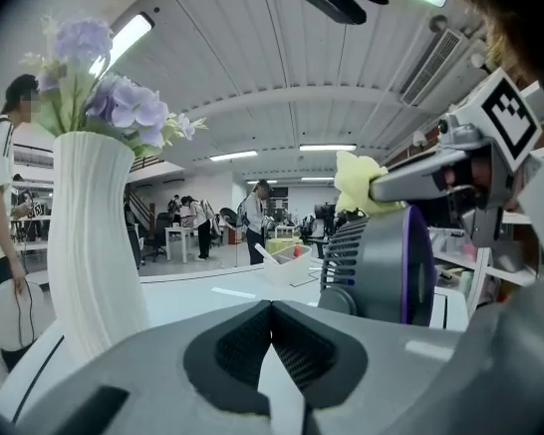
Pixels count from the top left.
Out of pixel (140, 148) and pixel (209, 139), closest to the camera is pixel (140, 148).
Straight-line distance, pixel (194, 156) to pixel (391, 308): 4.87 m.
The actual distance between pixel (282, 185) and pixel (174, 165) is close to 3.48 m.
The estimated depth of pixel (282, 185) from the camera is 4.84 m.
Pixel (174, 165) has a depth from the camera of 4.10 m.
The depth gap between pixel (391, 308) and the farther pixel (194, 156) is 3.87 m.
